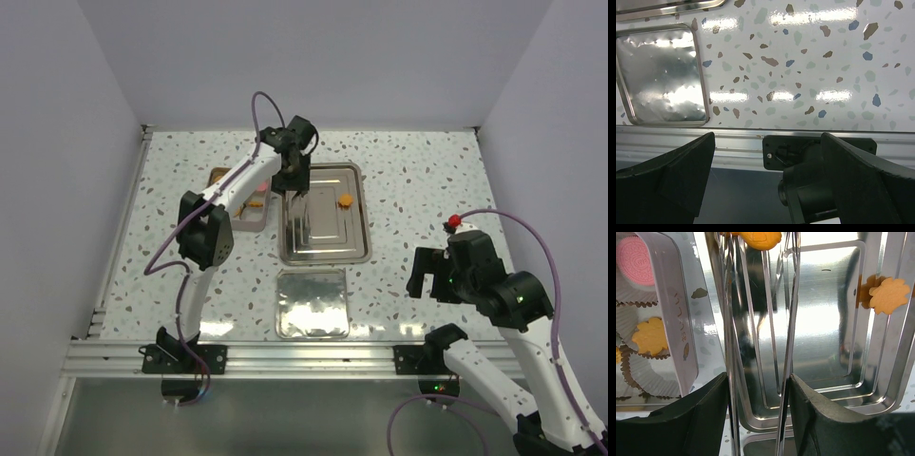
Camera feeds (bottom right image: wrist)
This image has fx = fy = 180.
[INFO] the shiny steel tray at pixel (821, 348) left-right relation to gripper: right
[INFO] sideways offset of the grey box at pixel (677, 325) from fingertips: 3.3 inches left
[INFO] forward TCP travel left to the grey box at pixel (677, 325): 2.2 inches
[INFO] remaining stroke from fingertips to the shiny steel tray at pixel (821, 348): 3.2 inches
